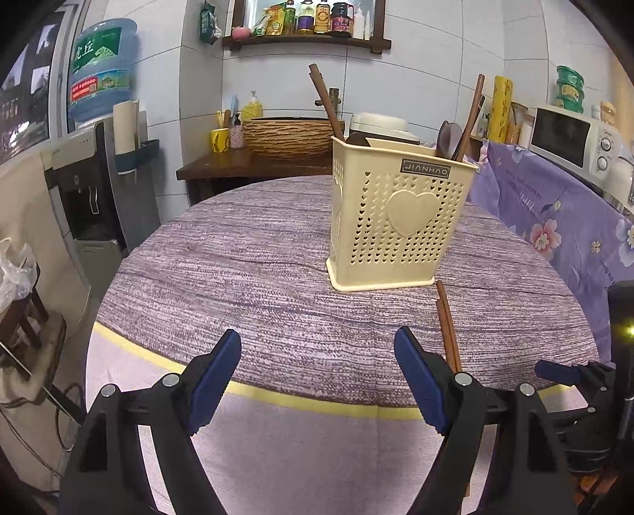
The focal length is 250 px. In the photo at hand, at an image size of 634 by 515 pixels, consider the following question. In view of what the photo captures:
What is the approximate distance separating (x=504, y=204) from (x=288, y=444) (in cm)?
106.2

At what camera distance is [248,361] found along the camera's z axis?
185 mm

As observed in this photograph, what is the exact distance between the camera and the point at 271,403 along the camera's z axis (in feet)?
0.51

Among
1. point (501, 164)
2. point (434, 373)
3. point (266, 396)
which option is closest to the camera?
point (434, 373)

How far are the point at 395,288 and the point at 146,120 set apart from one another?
39.15 inches

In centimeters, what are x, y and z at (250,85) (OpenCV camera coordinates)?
(-31.9, -82.3, 92.2)

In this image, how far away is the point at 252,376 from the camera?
17.4 centimetres

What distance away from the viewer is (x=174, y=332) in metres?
0.20

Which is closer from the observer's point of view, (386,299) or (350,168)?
(350,168)

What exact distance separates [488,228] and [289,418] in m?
0.52

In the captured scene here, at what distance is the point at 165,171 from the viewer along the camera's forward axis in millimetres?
770

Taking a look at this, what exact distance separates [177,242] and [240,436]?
29.0 cm

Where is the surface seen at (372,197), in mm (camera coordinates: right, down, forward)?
(48, -52, 203)

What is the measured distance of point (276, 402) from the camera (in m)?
0.16

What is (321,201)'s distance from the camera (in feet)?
1.52

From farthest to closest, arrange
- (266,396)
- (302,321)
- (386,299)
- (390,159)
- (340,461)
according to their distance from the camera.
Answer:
(386,299), (302,321), (390,159), (266,396), (340,461)

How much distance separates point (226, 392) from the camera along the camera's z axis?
0.523 feet

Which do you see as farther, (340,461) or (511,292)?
(511,292)

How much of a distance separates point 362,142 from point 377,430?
0.26 metres

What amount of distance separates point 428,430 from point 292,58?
1.29m

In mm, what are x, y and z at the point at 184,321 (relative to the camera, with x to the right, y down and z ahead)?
(-132, 63, 211)

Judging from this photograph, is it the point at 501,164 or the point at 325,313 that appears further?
the point at 501,164

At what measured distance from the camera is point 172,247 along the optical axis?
0.31m
